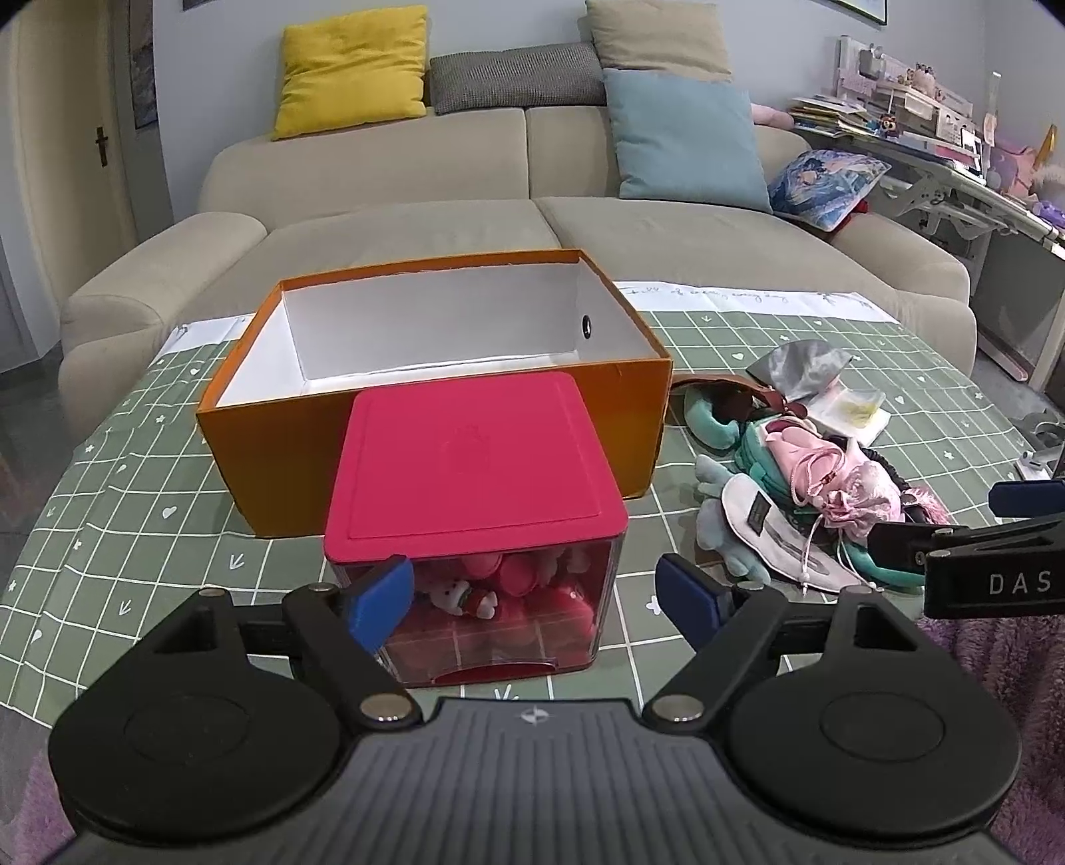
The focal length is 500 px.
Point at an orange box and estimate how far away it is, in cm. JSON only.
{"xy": [327, 337], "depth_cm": 43.4}
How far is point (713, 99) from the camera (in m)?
1.035
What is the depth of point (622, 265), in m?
0.744
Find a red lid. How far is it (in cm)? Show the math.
Location: (486, 464)
Opposite edges: (336, 478), (603, 452)
Size in pixels = √((603 − 336)² + (478 − 452)²) = 268 px
Real size ≈ 11.4 cm
Distance from the camera = focal length × real size ÷ size in pixels = 500 × 11.4 ÷ 268 = 21.3 cm
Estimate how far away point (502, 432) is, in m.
0.223
